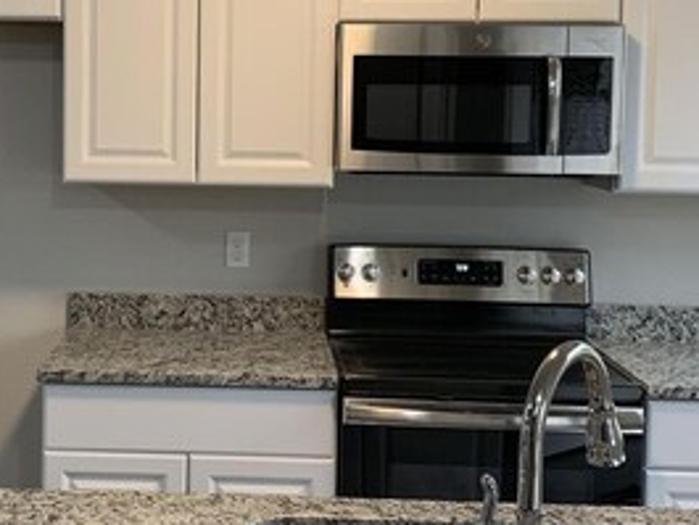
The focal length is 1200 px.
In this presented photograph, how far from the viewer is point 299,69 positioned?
3.22 metres

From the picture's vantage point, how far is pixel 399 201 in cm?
363

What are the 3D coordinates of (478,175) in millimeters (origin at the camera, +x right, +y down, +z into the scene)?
(353, -245, 3414)

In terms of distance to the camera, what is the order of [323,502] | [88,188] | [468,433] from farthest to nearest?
[88,188] > [468,433] > [323,502]

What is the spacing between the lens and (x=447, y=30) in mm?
3165

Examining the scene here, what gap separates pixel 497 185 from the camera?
365cm

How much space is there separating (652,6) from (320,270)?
119 centimetres

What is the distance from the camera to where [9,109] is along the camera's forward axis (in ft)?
11.5

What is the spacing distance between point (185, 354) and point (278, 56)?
2.76ft

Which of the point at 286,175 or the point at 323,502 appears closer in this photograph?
the point at 323,502

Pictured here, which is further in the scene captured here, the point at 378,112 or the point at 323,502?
the point at 378,112

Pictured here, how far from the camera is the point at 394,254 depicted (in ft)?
11.7

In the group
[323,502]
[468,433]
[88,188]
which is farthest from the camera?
[88,188]

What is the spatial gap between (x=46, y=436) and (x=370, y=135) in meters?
1.15

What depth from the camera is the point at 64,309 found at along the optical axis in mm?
3583

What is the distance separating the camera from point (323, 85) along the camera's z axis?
3.23m

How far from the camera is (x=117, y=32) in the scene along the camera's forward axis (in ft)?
10.4

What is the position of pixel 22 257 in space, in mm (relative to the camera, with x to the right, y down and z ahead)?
(-986, -14, 3555)

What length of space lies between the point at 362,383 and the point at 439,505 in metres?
1.04

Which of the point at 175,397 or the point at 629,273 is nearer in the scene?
the point at 175,397

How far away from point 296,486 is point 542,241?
1096mm

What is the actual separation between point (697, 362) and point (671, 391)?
0.35 meters

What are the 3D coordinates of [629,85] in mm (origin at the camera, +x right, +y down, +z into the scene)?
(738, -476, 3315)
